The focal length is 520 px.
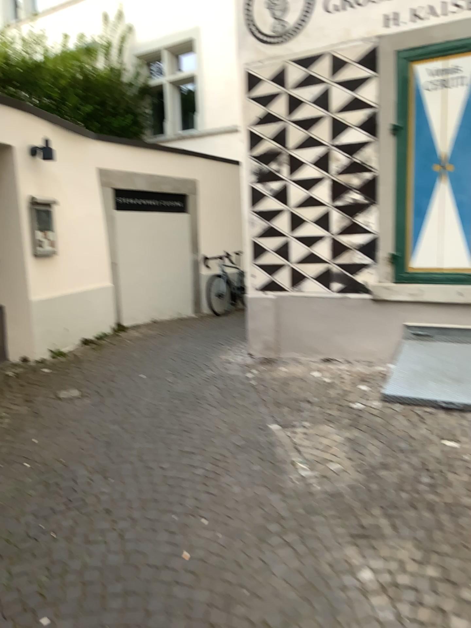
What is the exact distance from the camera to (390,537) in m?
2.45

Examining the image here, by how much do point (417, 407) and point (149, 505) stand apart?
2.08 m

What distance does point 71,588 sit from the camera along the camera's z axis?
2.10 metres

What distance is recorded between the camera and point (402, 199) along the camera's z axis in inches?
176

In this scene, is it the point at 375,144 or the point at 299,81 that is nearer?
the point at 375,144

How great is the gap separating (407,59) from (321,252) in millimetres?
1751

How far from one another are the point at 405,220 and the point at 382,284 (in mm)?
583

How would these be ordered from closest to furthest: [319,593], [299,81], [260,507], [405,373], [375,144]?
[319,593], [260,507], [405,373], [375,144], [299,81]

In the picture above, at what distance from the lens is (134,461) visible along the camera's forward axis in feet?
10.5

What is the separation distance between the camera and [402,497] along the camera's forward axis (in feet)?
9.03

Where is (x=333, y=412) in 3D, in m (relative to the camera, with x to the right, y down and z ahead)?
(0.73, 0.75, 3.92)

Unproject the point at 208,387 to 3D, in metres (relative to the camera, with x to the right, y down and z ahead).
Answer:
(-0.24, 0.66, 4.57)

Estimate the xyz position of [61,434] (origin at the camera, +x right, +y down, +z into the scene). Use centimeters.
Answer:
(-120, 84, 358)

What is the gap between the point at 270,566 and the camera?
2275 millimetres

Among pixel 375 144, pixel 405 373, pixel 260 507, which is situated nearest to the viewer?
pixel 260 507

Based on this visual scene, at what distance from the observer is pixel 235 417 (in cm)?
392

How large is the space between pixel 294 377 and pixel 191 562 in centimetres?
261

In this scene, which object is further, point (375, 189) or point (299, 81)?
point (299, 81)

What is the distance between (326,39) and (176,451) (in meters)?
3.78

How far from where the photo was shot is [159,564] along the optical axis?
88.9 inches

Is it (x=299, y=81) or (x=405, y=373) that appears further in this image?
(x=299, y=81)

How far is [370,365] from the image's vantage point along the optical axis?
4.72 metres

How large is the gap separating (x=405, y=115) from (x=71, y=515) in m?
3.88
